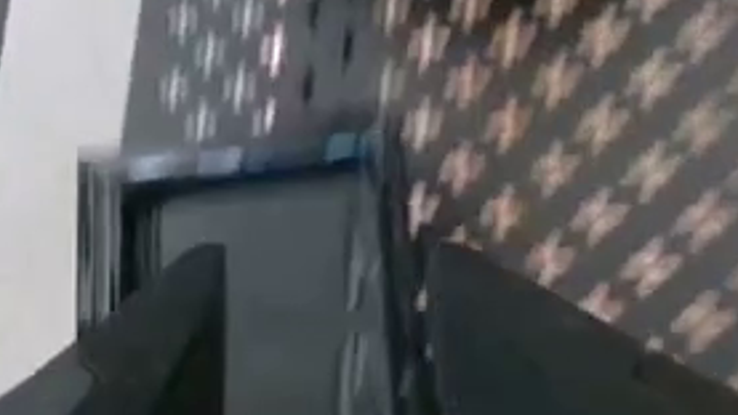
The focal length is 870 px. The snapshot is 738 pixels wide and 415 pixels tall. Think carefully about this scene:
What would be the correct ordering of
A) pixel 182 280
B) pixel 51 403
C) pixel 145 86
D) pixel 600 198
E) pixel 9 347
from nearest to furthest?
1. pixel 51 403
2. pixel 182 280
3. pixel 600 198
4. pixel 145 86
5. pixel 9 347

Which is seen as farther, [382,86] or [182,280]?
[382,86]

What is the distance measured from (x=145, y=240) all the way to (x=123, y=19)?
4.407 feet

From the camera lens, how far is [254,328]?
16.0 cm

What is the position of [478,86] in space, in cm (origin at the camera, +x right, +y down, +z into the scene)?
(1.9, -2.3, 16.2)

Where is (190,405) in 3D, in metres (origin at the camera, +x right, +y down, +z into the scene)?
(-0.017, 0.018, 0.079)

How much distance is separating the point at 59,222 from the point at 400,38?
1324 millimetres

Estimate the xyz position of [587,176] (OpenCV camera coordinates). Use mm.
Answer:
(36, -6, 153)

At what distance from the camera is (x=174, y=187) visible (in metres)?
0.165

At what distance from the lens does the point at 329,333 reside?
0.525 feet

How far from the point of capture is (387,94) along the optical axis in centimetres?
16.8

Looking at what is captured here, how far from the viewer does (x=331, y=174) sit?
0.161 m

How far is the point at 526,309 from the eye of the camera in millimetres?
86

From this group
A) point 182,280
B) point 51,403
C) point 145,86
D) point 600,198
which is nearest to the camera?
point 51,403

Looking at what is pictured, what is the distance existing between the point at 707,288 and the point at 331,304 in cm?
6.1

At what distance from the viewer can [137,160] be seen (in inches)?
6.61

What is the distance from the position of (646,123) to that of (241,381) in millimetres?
84

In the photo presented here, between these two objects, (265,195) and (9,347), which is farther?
(9,347)

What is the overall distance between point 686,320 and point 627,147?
29 mm

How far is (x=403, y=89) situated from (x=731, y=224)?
2.37 inches

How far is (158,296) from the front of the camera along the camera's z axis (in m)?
0.087

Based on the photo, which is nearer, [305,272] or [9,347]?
[305,272]

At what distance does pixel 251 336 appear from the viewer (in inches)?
6.31
